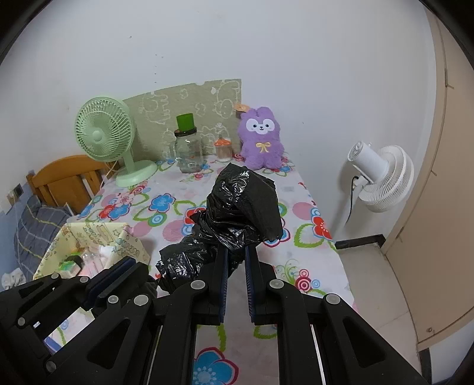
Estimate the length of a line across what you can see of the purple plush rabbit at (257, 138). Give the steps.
Actual span ~ 11.9 cm
Edge pixels: (241, 141), (279, 136)
Span in the image = sqrt((279 - 241)**2 + (141 - 136)**2) = 38 px
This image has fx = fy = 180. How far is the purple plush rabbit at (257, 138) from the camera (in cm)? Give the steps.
Distance from the camera = focal length * actual span / span in the image = 180 * 11.9 / 38 = 56.4 cm
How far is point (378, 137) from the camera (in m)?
0.59
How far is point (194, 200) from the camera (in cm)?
44.7
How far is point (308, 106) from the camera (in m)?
0.55
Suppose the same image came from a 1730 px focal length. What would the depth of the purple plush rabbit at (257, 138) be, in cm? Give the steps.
Distance from the camera = focal length * actual span / span in the image = 1730 * 11.9 / 38 = 541.8 cm
